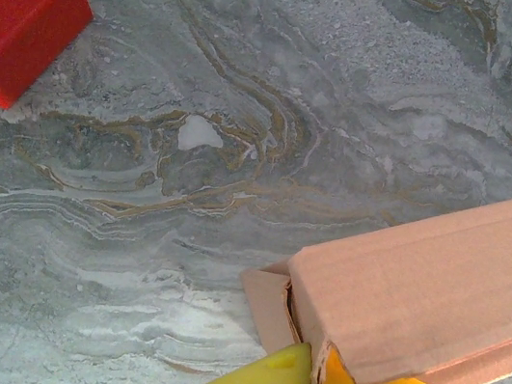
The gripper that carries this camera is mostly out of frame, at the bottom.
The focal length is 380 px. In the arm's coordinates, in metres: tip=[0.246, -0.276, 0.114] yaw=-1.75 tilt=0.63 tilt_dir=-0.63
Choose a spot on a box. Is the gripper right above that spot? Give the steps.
Box: at (462, 300)
Going straight down, the gripper lands at: (256, 323)
Offset right in the picture ≈ 0.028 m
Offset up in the picture ≈ 0.017 m
Picture right, in the arm's axes = (cos(yaw), sin(yaw)) = (cos(-1.75), sin(-1.75)) = (-0.178, -0.984)
Picture up, in the arm's axes = (-sin(yaw), cos(yaw)) = (0.984, -0.178)
Move = offset right × picture right + offset up × picture up = 0.028 × (-0.178, -0.984) + 0.017 × (0.984, -0.178) = (0.012, -0.031) m
Goal = tip + move = (0.246, -0.276) + (0.012, -0.031) = (0.258, -0.307) m
Length of the move = √(0.012² + (-0.031)²) = 0.033 m
Lined up (within 0.02 m)? 0.033 ≥ 0.02, so no
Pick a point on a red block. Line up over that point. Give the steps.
Red block: at (36, 25)
Going straight down, the gripper lands at: (256, 323)
Offset right in the picture ≈ -0.091 m
Offset up in the picture ≈ 0.122 m
Picture right, in the arm's axes = (cos(yaw), sin(yaw)) = (cos(-1.75), sin(-1.75)) = (-0.178, -0.984)
Picture up, in the arm's axes = (-sin(yaw), cos(yaw)) = (0.984, -0.178)
Move = offset right × picture right + offset up × picture up = -0.091 × (-0.178, -0.984) + 0.122 × (0.984, -0.178) = (0.136, 0.068) m
Goal = tip + move = (0.246, -0.276) + (0.136, 0.068) = (0.382, -0.208) m
Length of the move = √(0.136² + 0.068²) = 0.152 m
Already lined up (within 0.02 m)? 0.152 ≥ 0.02, so no
